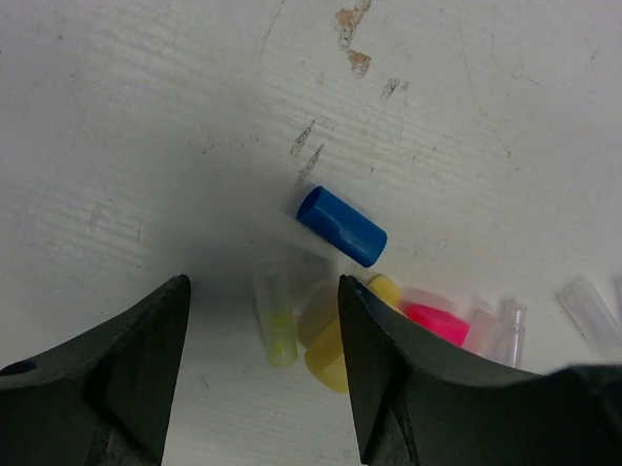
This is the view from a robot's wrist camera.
fingertips to the pink highlighter under 10 cm? (Y/N)
Answer: Y
